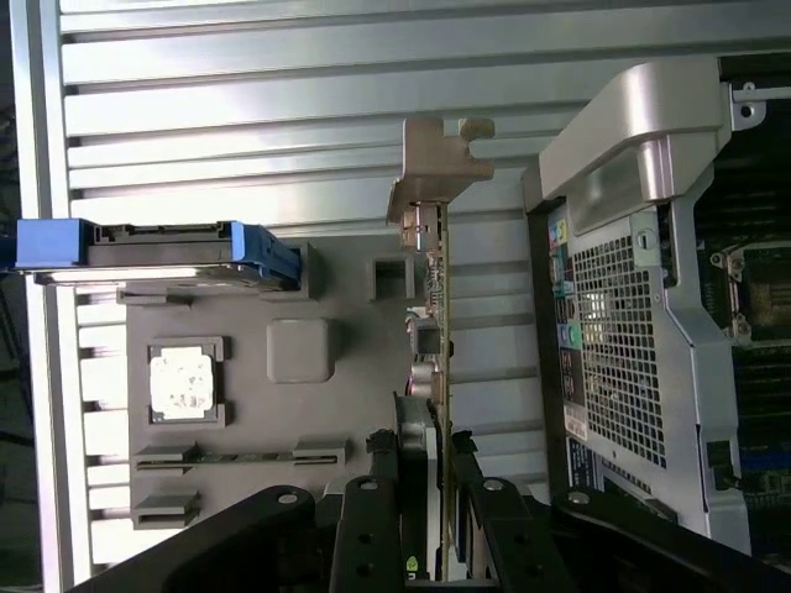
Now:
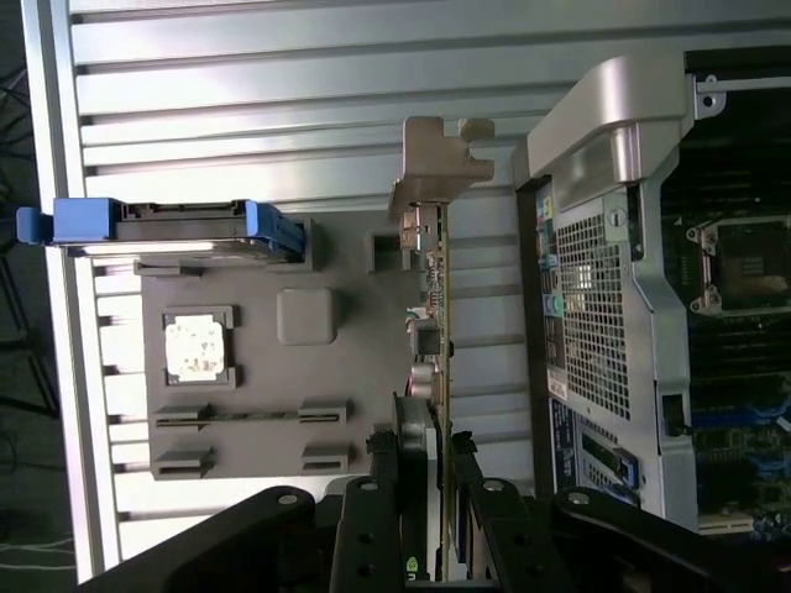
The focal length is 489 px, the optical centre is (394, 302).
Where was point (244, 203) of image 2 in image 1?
[230, 224]
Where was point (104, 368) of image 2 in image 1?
[84, 404]
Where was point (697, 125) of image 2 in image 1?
[734, 137]
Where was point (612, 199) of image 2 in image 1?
[640, 219]
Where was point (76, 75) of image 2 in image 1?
[64, 96]
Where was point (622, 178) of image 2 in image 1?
[651, 196]
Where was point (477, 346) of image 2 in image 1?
[486, 380]
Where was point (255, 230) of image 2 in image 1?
[241, 254]
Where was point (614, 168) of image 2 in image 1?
[642, 185]
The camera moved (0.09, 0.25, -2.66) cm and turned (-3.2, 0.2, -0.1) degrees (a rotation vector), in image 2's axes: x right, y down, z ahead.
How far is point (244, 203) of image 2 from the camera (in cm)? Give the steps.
Match in image 1: (230, 224)
Lens distortion: small
Without the rotation = (230, 224) rotated by (3.2, -0.2, 0.1) degrees = (227, 195)
Disparity in x = 227 - 244 = -17 px
Pixels from centre = 227 - 394 = -167 px
Depth = (focal length * move right - pixels from centre * move ahead) / disparity = (489 * 0.09 - (-167) * (-2.66)) / (-17) = (44.01 - 444.22) / (-17) = -400.21 / (-17) = 23.5 cm
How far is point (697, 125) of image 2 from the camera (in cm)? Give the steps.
Match in image 1: (734, 137)
Lens distortion: small
Without the rotation = (734, 137) rotated by (3.2, -0.2, 0.1) degrees = (739, 107)
Disparity in x = 739 - 697 = 42 px
Pixels from centre = 739 - 394 = 345 px
Depth = (focal length * move right - pixels from centre * move ahead) / disparity = (489 * 0.09 - 345 * (-2.66)) / 42 = (44.01 - (-917.7)) / 42 = 961.71 / 42 = 22.9 cm
